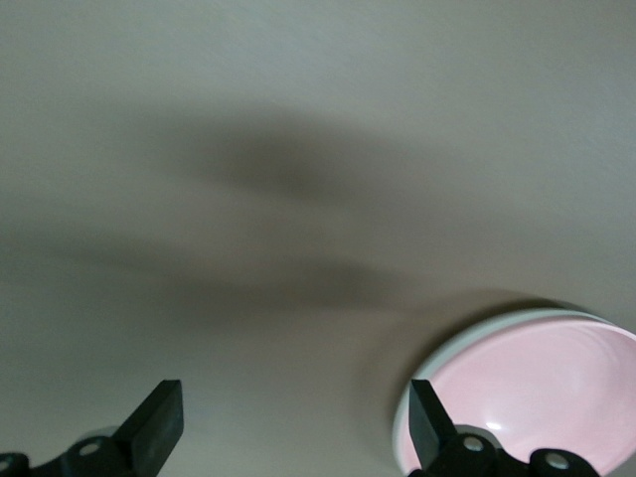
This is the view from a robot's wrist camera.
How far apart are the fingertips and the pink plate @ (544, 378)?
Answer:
21.9 cm
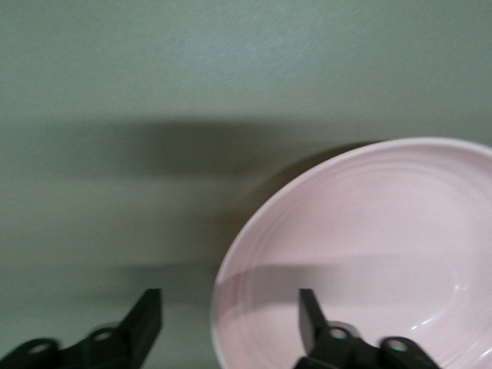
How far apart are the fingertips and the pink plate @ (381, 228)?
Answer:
9.5 cm
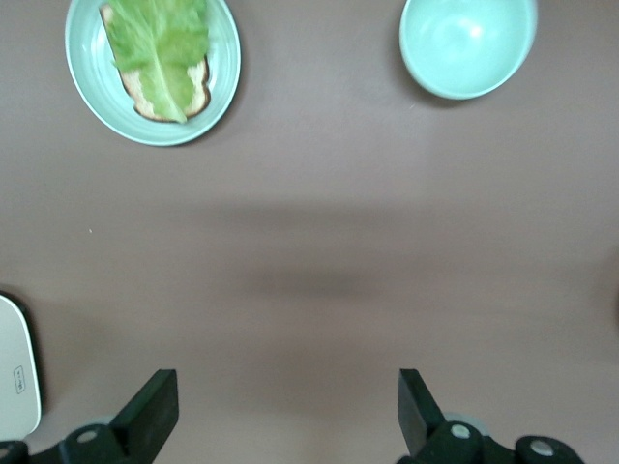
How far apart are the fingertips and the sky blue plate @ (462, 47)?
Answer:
41.9 cm
